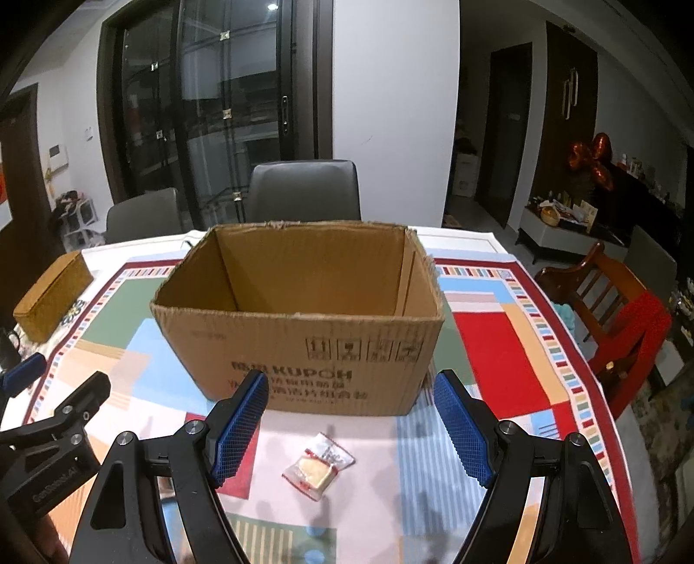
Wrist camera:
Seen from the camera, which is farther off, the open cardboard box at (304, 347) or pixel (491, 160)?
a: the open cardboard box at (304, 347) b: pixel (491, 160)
b
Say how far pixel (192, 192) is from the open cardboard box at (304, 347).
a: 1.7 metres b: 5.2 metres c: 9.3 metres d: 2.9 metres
a
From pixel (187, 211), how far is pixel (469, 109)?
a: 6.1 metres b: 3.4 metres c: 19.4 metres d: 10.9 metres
b
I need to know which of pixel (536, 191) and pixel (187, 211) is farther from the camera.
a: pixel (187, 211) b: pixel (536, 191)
b
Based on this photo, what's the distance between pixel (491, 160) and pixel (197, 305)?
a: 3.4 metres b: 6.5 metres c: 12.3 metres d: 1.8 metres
a
